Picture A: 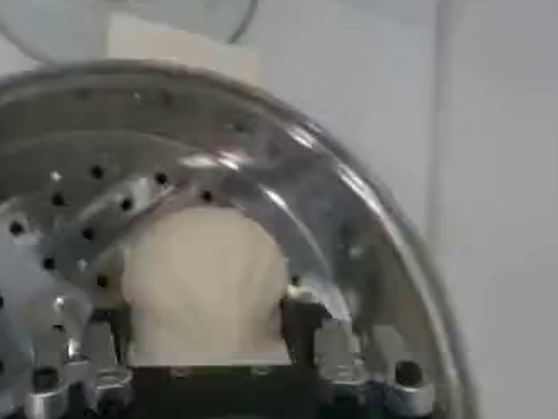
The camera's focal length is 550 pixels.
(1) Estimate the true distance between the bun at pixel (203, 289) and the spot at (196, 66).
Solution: 11.4 cm
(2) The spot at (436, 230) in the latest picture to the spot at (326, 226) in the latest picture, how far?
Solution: 30.7 cm
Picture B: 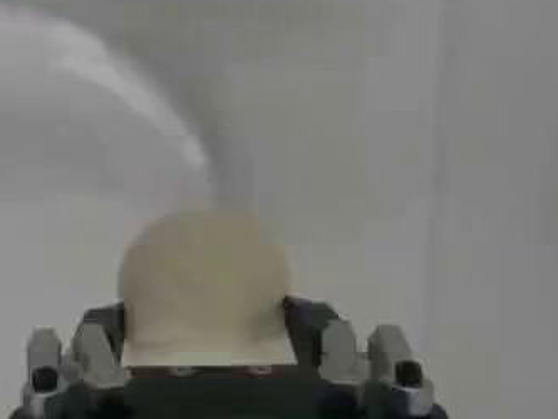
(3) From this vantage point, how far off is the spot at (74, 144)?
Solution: 34.4 cm
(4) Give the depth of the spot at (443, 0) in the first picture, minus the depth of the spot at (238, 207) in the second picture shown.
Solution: 22.9 cm
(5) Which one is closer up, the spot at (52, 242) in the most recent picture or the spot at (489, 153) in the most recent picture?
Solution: the spot at (52, 242) in the most recent picture
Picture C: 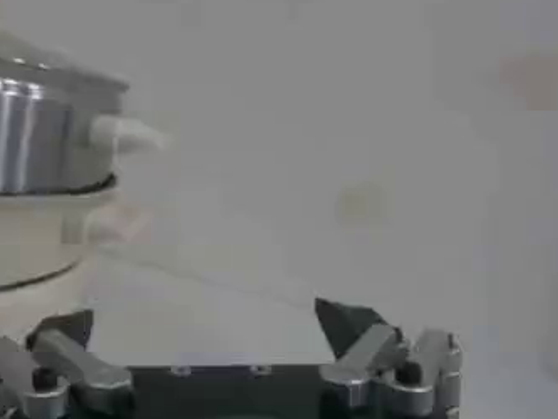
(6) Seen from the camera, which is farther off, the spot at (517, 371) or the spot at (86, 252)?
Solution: the spot at (517, 371)
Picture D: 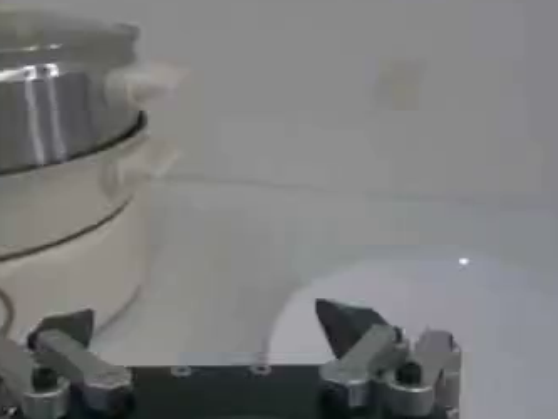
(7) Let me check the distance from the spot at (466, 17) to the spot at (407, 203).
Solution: 21.7 cm
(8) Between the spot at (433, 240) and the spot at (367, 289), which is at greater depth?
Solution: the spot at (433, 240)
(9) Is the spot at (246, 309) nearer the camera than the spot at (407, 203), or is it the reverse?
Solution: the spot at (246, 309)
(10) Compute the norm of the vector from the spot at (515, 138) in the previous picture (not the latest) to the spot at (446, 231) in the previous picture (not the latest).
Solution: 12.8 cm
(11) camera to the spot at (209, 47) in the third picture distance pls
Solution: 64.6 cm
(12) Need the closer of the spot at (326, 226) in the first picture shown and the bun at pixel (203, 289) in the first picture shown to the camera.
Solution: the bun at pixel (203, 289) in the first picture shown
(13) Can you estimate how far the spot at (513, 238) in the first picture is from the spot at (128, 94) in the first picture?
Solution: 37.0 cm
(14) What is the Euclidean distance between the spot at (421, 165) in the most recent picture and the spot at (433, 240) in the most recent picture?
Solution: 12.8 cm
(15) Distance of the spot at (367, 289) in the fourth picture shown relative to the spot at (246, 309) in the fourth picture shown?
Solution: 10.2 cm
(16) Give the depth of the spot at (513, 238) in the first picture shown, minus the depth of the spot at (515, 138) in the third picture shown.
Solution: -16.4 cm
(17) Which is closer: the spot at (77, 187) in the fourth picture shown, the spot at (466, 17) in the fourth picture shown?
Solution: the spot at (77, 187) in the fourth picture shown
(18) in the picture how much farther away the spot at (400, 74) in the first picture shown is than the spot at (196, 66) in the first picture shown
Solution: 33.6 cm
